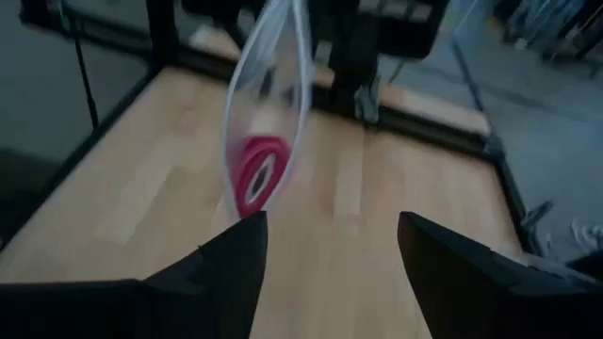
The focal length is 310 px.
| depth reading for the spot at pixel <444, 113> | 0.734 m |
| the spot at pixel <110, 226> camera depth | 0.389 m |
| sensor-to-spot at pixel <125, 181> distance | 0.434 m |
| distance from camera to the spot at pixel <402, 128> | 0.648 m |
